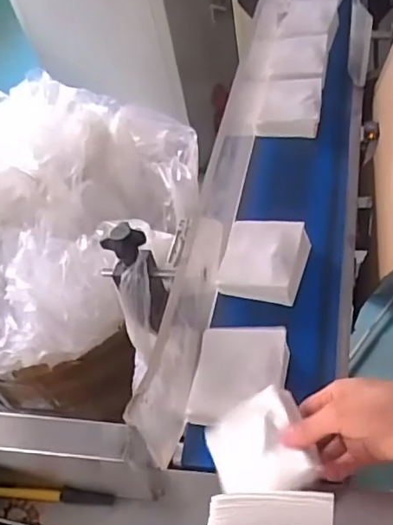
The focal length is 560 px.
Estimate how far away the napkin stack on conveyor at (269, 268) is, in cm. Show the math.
Edges: (220, 264), (306, 263)
True span ≈ 10.2 cm
Span in the image = √((306 - 220)² + (264 - 263)²) = 86 px
Depth = focal length · true span / span in the image = 560 · 10.2 / 86 = 66.4 cm
